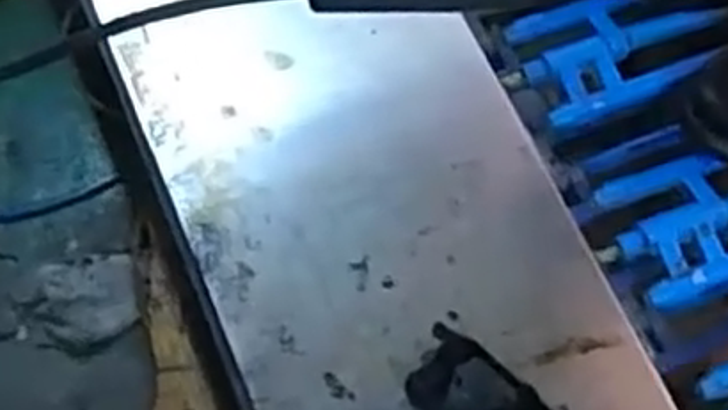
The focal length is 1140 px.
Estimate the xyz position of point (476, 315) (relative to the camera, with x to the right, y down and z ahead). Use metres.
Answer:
(0.068, 0.067, 0.689)

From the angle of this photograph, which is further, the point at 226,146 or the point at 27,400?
the point at 27,400

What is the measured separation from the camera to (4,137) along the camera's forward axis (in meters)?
1.590

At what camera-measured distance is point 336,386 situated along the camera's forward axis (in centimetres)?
67.2

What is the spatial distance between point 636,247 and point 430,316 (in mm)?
156

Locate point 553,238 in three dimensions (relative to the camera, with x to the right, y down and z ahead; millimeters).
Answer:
(118, 21, 711)

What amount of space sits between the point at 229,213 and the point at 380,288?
0.107m

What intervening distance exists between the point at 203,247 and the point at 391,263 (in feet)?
0.384

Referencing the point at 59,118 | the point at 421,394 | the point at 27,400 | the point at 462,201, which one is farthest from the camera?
the point at 59,118

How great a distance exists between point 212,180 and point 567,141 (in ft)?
1.298

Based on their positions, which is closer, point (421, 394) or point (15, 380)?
point (421, 394)

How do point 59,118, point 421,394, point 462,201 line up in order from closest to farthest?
point 421,394
point 462,201
point 59,118

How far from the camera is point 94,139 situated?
5.254 ft

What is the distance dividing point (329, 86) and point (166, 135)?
113 mm

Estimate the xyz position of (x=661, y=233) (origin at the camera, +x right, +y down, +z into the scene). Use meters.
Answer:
(0.195, 0.019, 0.745)

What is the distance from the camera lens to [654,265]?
74.8cm

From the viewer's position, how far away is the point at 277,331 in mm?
684

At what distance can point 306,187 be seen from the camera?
0.726 metres

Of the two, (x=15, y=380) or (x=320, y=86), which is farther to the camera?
(x=15, y=380)

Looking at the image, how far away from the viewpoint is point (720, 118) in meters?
0.761

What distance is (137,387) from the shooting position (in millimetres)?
1387

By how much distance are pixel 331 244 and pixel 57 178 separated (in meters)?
0.875

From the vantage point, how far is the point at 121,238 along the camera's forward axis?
1507 mm
